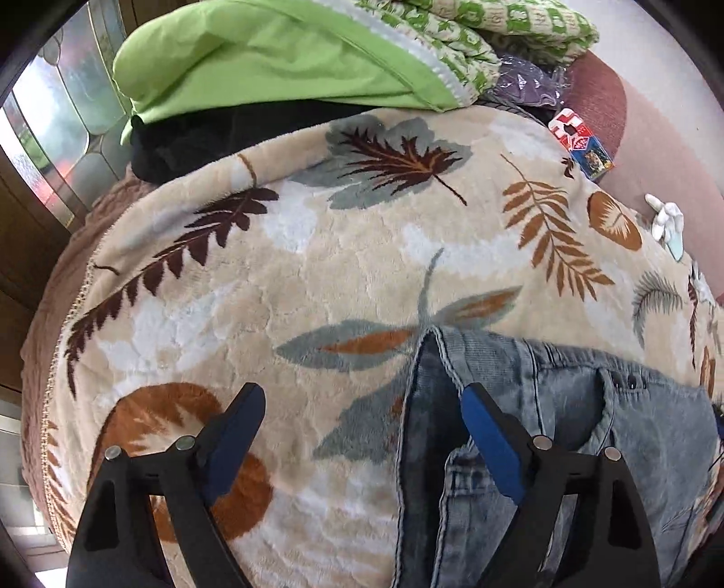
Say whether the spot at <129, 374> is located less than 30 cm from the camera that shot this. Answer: yes
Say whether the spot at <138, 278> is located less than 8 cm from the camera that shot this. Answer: no
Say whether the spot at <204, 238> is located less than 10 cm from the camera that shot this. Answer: no
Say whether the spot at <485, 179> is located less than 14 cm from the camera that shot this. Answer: no
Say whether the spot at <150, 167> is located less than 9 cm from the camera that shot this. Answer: no
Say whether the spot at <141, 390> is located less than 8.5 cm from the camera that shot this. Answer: no
